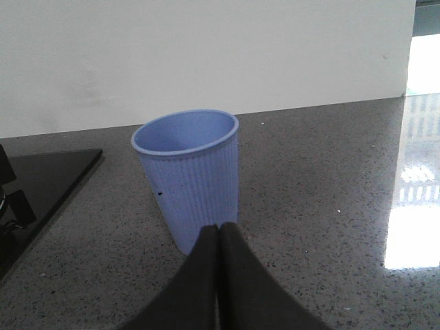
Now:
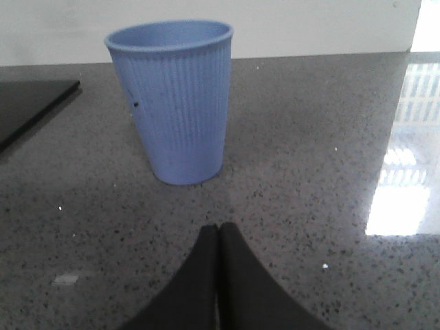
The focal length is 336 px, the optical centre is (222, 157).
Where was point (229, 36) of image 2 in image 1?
[236, 131]
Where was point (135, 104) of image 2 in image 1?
[159, 193]
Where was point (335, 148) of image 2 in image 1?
[338, 211]
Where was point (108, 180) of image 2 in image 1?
[137, 255]
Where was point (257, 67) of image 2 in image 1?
[262, 123]
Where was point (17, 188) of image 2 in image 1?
[58, 267]
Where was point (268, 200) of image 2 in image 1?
[280, 269]
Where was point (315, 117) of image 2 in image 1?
[318, 177]
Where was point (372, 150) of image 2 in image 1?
[373, 211]
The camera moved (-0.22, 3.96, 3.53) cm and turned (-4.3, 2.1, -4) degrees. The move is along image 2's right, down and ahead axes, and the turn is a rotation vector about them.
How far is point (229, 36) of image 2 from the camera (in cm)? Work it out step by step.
Same point in image 1: (236, 131)
Lens distortion: small
Without the rotation = (236, 131) rotated by (4.3, -2.1, 4) degrees = (226, 106)
Disparity in y = 106 − 36 = 70 px
Pixels from centre = 106 − 157 = -51 px
Depth = (focal length × move down − pixels from centre × move ahead) ÷ disparity = (336 × 3.96 − (-51) × 3.53) ÷ 70 = (1330.56 − (-180.03)) ÷ 70 = 1510.59 ÷ 70 = 21.6 cm
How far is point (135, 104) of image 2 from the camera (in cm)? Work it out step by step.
Same point in image 1: (159, 193)
Lens distortion: small
Without the rotation = (159, 193) rotated by (4.3, -2.1, 4) degrees = (145, 163)
Disparity in y = 163 − 104 = 59 px
Pixels from centre = 163 − 157 = 6 px
Depth = (focal length × move down − pixels from centre × move ahead) ÷ disparity = (336 × 3.96 − 6 × 3.53) ÷ 59 = (1330.56 − 21.18) ÷ 59 = 1309.38 ÷ 59 = 22.2 cm
